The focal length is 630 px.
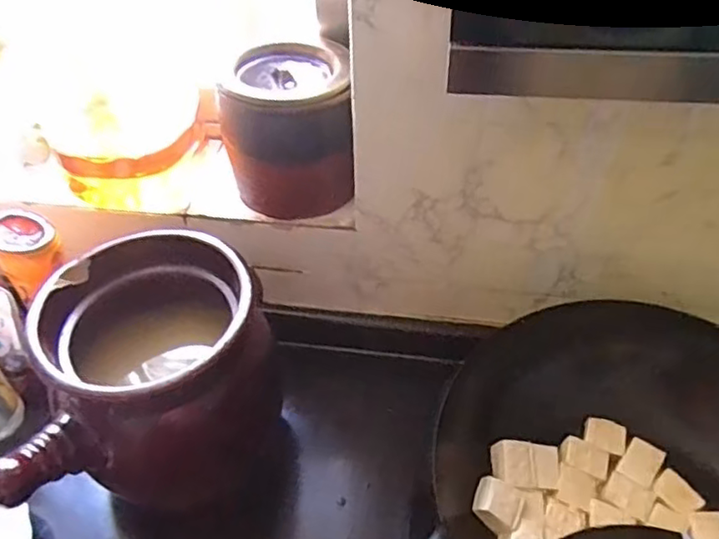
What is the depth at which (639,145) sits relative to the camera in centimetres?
54.8

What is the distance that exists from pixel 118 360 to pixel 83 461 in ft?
0.42

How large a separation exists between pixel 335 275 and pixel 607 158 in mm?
304

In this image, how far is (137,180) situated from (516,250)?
415 mm

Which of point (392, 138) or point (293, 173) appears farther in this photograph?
point (293, 173)

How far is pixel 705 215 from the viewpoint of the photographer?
0.59m

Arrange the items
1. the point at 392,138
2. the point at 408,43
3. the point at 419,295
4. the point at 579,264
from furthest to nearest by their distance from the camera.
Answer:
the point at 419,295
the point at 579,264
the point at 392,138
the point at 408,43

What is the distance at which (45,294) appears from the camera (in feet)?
1.79

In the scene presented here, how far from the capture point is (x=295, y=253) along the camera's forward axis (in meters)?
0.69

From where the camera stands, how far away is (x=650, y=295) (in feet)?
2.15

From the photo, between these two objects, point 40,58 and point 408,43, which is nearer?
point 408,43

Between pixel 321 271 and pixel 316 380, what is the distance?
0.441ft

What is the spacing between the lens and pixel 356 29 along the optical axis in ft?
1.66

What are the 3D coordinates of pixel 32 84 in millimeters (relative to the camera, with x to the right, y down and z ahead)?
(-355, -201, 672)

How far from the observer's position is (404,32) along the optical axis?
0.51m

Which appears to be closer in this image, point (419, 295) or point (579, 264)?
point (579, 264)

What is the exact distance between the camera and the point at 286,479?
2.227 ft

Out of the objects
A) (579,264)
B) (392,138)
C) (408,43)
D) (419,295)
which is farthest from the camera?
(419,295)

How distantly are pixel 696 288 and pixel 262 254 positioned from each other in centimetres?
45.0

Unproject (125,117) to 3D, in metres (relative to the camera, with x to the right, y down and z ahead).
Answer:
(-0.289, -0.189, 0.771)

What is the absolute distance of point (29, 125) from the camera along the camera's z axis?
699mm

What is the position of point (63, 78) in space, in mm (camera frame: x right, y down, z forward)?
(-334, -215, 699)

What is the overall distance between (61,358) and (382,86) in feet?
1.19
